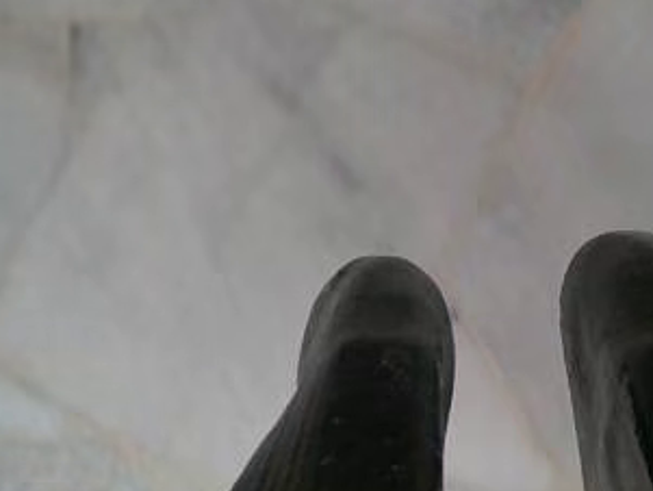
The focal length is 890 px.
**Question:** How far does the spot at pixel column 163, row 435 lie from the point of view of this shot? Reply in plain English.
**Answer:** The depth at the spot at pixel column 163, row 435 is 0.724 m.

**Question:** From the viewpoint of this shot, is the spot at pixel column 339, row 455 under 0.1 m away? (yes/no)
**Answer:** yes

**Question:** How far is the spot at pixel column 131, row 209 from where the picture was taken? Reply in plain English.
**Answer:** The camera's distance to the spot at pixel column 131, row 209 comes out to 0.753 m.

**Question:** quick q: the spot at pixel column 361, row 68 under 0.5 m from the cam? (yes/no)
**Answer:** no

